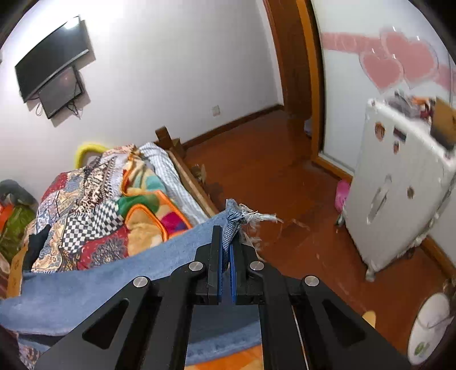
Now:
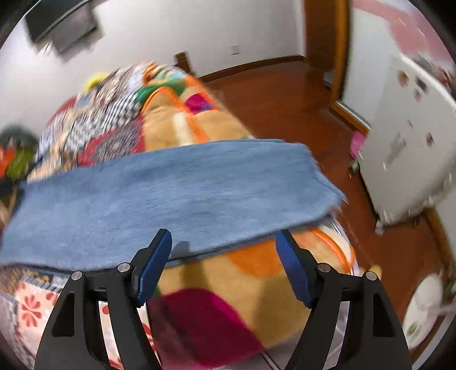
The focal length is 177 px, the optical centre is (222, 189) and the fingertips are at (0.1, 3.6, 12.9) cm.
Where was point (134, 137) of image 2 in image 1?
[122, 254]
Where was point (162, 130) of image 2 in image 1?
[143, 248]
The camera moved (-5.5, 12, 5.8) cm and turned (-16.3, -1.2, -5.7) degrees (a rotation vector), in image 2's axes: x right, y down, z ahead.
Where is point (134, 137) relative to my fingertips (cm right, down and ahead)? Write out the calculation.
Same point in image 1: (122, 254)
Lens distortion: too large to triangulate
Depth ≈ 27.7 cm
Right of the camera ≈ -15.7 cm
Down from the camera ≈ -9.3 cm
Offset = (right, down, depth) − fingertips = (-15.7, -9.3, 27.7) − (0.1, 3.6, 12.9) = (-15.8, -12.9, 14.8) cm
If I closed now, would that point be between the fingertips? no
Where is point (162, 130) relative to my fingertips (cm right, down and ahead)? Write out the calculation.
Same point in image 1: (143, 248)
Lens distortion: too large to triangulate
Depth ≈ 25.8 cm
Right of the camera ≈ -9.6 cm
Down from the camera ≈ -9.4 cm
Offset = (right, down, depth) − fingertips = (-9.6, -9.4, 25.8) − (0.1, 3.6, 12.9) = (-9.7, -13.0, 12.9) cm
If I closed now, would that point be between the fingertips? no
